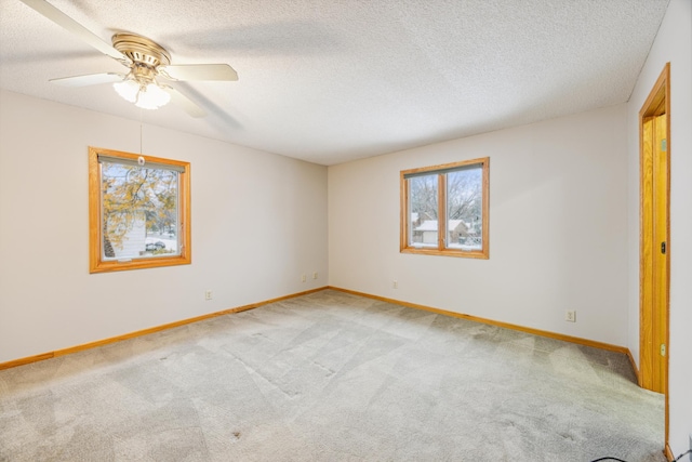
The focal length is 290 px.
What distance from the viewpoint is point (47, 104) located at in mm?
2629

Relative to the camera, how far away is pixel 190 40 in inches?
69.8

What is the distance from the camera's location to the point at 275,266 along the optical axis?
14.9 feet

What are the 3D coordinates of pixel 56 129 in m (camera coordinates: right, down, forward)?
(-2.72, -0.96, 2.68)

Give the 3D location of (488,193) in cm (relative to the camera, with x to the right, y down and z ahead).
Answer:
(173, -46, 347)

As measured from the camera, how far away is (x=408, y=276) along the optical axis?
14.1 ft

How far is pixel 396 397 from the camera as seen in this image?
2.03 meters

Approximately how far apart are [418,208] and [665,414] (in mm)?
3119

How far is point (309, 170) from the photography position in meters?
5.07

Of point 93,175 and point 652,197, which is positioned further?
point 93,175

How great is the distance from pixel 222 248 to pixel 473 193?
3.42 meters

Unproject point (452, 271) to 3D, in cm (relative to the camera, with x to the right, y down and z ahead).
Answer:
(142, 53, 380)

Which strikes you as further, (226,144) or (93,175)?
(226,144)

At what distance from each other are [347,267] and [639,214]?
148 inches

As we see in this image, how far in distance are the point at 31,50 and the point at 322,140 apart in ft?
8.44

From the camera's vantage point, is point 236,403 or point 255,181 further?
point 255,181

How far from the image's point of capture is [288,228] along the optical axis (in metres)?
4.73

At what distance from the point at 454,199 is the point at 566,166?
1244 millimetres

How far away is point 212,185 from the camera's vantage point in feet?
12.4

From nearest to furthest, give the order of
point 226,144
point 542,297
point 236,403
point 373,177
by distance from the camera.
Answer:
point 236,403 < point 542,297 < point 226,144 < point 373,177

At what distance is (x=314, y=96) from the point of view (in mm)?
2506

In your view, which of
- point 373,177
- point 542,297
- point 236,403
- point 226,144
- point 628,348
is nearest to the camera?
point 236,403

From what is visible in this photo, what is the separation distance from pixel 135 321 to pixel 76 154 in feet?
5.94
